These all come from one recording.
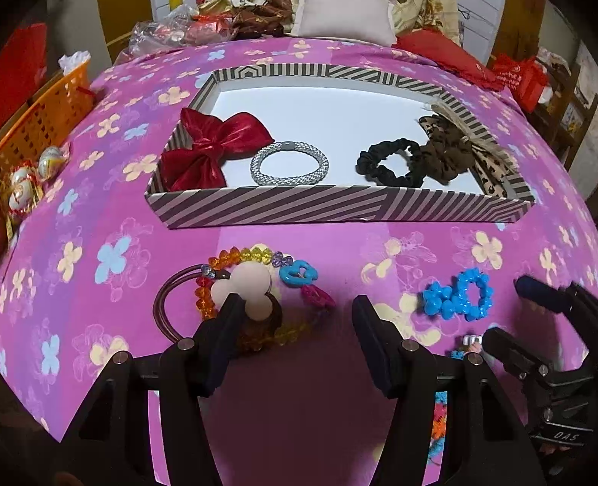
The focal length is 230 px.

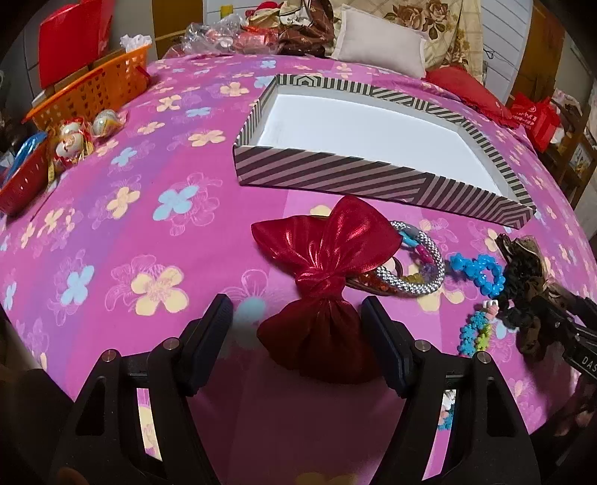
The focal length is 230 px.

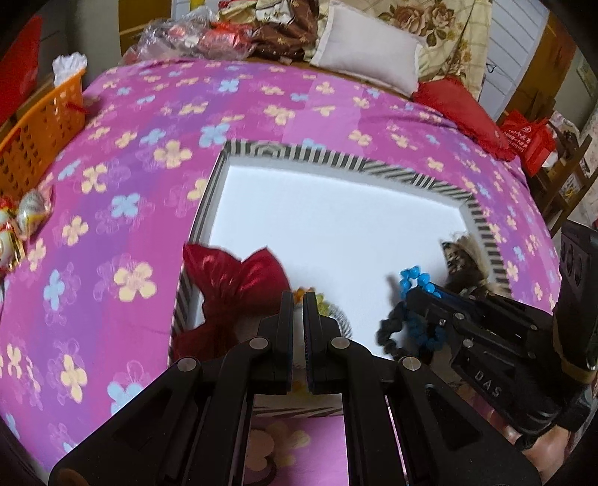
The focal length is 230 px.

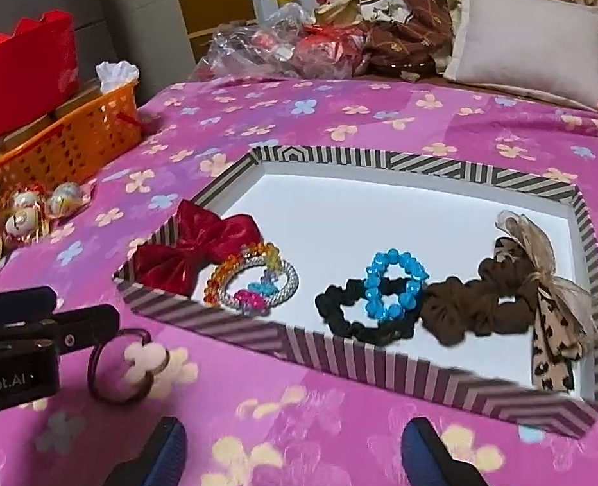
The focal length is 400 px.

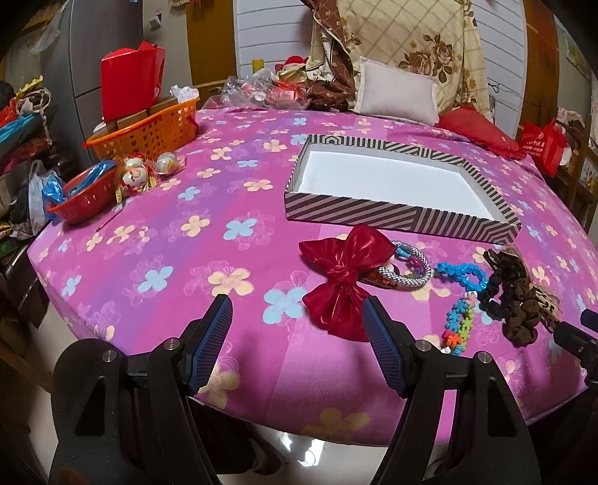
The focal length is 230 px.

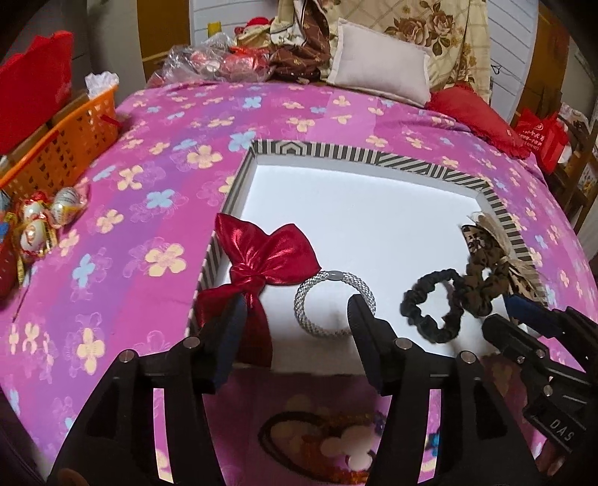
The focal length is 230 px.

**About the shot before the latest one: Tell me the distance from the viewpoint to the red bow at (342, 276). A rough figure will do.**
approximately 18 cm

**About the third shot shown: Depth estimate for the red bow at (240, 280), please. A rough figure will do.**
approximately 15 cm

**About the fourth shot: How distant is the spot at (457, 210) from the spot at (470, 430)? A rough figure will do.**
approximately 21 cm

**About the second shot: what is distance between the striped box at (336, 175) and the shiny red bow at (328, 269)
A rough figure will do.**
approximately 8 cm

